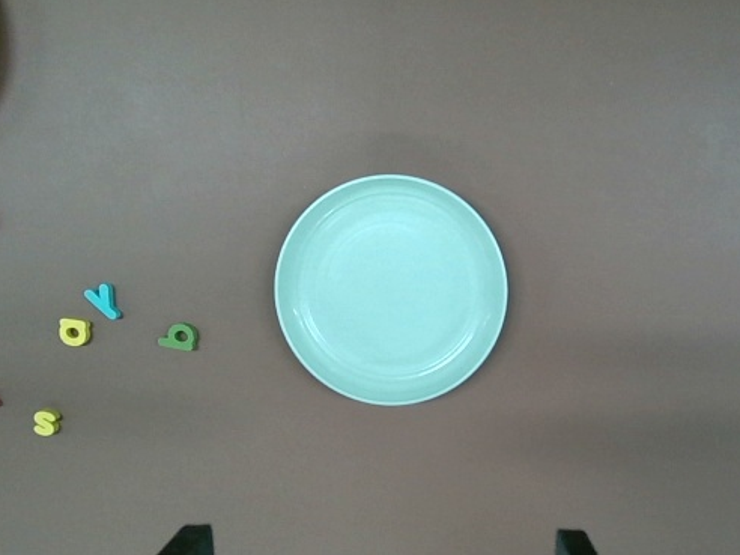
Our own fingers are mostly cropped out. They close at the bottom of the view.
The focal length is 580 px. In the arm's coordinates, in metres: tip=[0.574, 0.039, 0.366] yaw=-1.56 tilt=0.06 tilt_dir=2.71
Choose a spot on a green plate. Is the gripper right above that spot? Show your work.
Green plate: pixel (391, 289)
Going straight down, the gripper lands at: (422, 326)
Error right in the image ~ -0.027 m
Error up in the image ~ 0.034 m
Image right, in the arm's axes = (cos(yaw), sin(yaw)) = (cos(-1.56), sin(-1.56)) = (0.011, -1.000)
Image up, in the arm's axes = (-sin(yaw), cos(yaw)) = (1.000, 0.011)
Move = error right * image right + error up * image up = -0.027 * (0.011, -1.000) + 0.034 * (1.000, 0.011) = (0.034, 0.027) m
New position = tip + move = (0.574, 0.039) + (0.034, 0.027) = (0.608, 0.066) m
Length of the move = sqrt(0.034**2 + 0.027**2) = 0.043 m
Lined up (within 0.02 m)? 0.043 >= 0.02, so no
